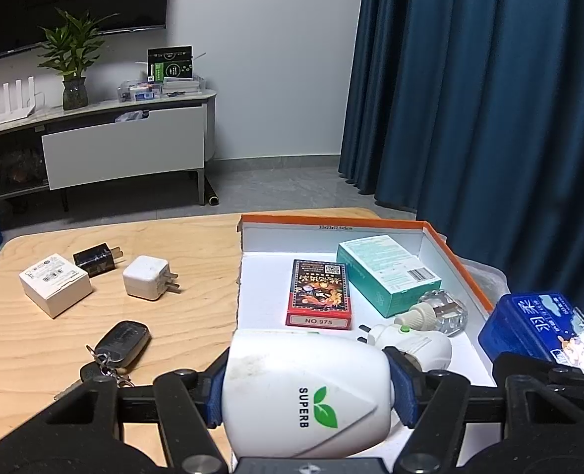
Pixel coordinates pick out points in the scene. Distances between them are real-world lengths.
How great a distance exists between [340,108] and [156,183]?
0.980 m

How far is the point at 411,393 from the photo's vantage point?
0.327 ft

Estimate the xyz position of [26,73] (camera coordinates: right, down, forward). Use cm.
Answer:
(-115.9, -74.2, 118.0)

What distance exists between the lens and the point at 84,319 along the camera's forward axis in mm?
316

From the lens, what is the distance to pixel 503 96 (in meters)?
0.944

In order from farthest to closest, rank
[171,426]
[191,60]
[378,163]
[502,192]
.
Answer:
[378,163]
[191,60]
[502,192]
[171,426]

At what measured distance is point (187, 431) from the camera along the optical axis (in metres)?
0.069

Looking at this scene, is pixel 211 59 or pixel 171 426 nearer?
pixel 171 426

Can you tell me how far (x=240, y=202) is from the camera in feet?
4.996

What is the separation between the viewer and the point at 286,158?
1884mm

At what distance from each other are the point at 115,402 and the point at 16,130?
57.11 inches

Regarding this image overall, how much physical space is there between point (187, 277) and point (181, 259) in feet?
0.121

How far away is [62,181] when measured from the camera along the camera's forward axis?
1.136 metres

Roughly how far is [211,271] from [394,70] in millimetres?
1384

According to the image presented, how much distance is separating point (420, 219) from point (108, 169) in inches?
47.01

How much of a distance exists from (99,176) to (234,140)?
74.3 centimetres

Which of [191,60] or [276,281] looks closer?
[276,281]

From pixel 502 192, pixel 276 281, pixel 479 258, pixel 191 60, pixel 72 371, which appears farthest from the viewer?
pixel 191 60

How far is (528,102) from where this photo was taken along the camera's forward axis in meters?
0.893

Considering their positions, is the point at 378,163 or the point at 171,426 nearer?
the point at 171,426

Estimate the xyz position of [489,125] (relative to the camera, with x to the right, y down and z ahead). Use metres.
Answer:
(0.612, -0.367, 1.008)

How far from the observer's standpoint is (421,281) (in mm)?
351

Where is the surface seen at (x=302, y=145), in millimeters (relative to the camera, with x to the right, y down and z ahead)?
(49, -475, 1878)
